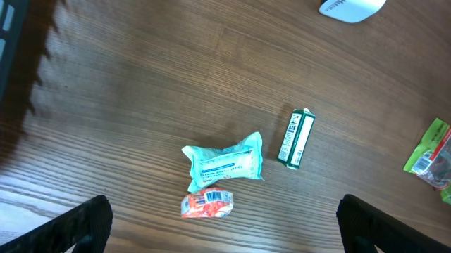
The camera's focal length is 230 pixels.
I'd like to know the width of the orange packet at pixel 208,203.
4.0 cm
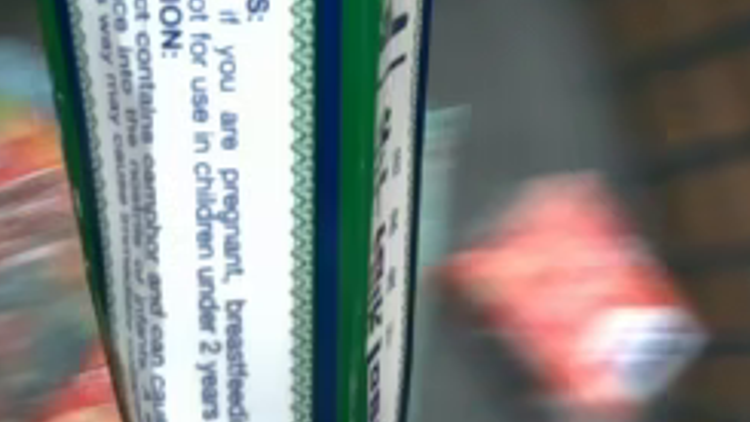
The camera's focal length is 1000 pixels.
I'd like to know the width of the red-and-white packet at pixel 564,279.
7.9 cm
